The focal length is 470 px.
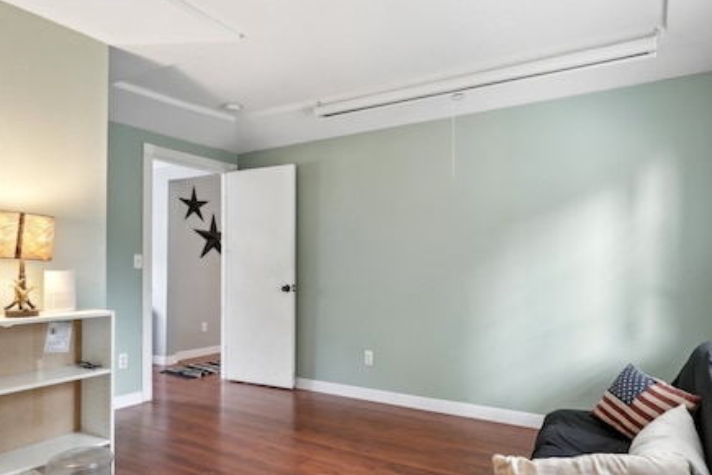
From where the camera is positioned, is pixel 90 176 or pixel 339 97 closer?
pixel 90 176

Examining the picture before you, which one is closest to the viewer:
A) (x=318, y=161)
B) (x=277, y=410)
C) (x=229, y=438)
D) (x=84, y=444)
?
(x=84, y=444)

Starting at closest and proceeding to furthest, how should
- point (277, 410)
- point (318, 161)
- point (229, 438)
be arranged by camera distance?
point (229, 438), point (277, 410), point (318, 161)

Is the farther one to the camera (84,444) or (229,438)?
(229,438)

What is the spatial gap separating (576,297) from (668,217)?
0.77m

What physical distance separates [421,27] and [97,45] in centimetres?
174

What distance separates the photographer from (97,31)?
8.66 ft

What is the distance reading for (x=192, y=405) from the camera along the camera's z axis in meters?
3.99

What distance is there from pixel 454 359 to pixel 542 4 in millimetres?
2474

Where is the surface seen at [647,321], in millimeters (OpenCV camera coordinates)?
(1901, 550, 2877)

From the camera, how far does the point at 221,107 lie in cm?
410

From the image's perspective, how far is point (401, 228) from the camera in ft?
12.9

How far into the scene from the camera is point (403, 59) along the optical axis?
9.99 feet

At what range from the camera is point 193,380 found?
487cm

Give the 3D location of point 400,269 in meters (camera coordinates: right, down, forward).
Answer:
(0.39, 0.28, 3.93)

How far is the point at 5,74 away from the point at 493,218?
294 centimetres

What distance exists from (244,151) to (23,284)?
3.01 m

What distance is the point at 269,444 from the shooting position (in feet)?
10.0

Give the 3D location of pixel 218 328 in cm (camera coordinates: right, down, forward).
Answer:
(-184, 125, 649)

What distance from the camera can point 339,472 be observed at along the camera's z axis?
8.60ft

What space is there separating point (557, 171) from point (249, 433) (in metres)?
2.84

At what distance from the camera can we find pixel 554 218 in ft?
10.6

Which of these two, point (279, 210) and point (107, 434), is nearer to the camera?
point (107, 434)
